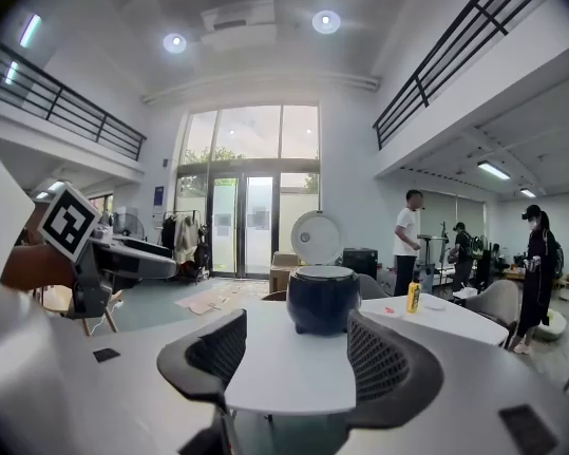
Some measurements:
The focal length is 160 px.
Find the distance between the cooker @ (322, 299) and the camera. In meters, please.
Approximately 0.636 meters.
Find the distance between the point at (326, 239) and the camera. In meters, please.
Approximately 1.008 meters.
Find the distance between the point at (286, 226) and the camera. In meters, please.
Approximately 5.088 meters.
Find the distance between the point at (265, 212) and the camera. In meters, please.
Approximately 5.117 meters.
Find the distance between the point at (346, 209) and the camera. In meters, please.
Approximately 4.629 meters.
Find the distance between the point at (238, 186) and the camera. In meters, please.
Approximately 5.114 meters.
